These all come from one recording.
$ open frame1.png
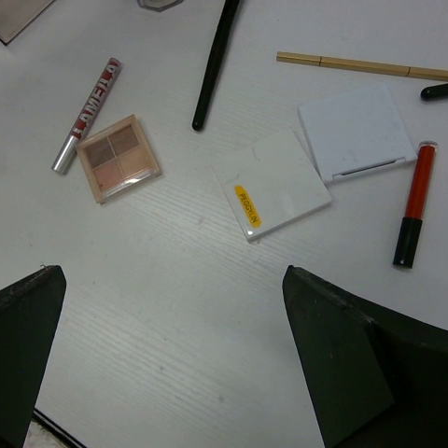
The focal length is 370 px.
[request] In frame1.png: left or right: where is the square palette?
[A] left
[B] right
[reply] [A]
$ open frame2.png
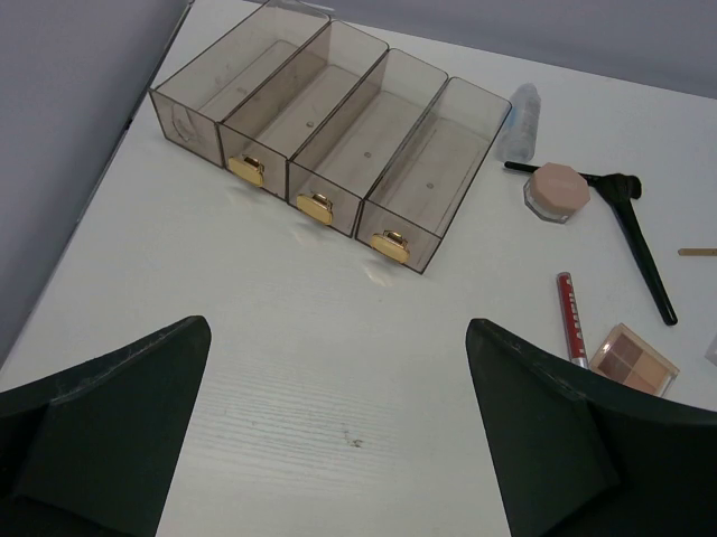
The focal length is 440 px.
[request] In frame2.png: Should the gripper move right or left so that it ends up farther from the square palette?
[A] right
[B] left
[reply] [B]
